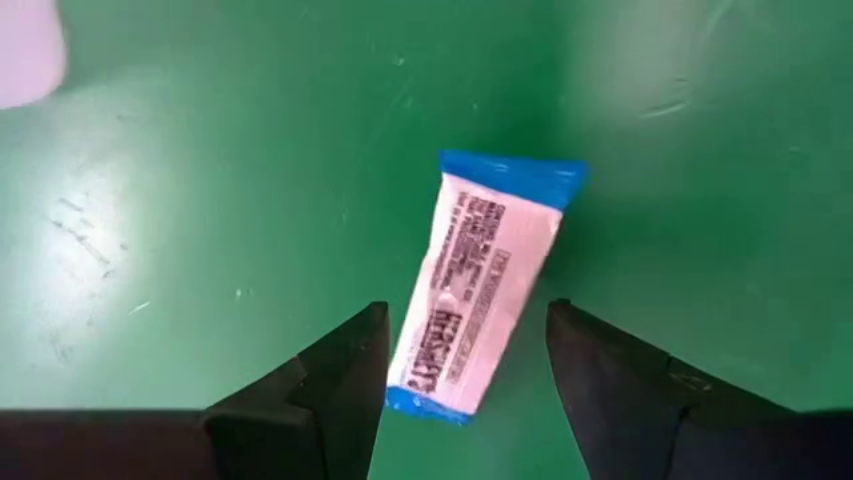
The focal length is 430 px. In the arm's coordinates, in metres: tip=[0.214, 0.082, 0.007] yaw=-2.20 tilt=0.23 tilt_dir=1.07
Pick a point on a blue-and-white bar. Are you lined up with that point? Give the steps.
Blue-and-white bar: at (487, 288)
Going straight down, the gripper lands at: (473, 308)
Gap right in the picture ~ 0.004 m
Gap up in the picture ~ 0.007 m
Picture right, in the arm's axes = (cos(yaw), sin(yaw)) = (cos(-2.20), sin(-2.20)) = (-0.589, -0.808)
Picture up, in the arm's axes = (-sin(yaw), cos(yaw)) = (0.808, -0.589)
Move = gap right * picture right + gap up * picture up = 0.004 * (-0.589, -0.808) + 0.007 * (0.808, -0.589) = (0.003, -0.007) m
New position = tip + move = (0.214, 0.082) + (0.003, -0.007) = (0.217, 0.075) m
Length of the move = sqrt(0.003**2 + (-0.007)**2) = 0.008 m
Lined up (within 0.02 m)? 0.008 < 0.02, so yes
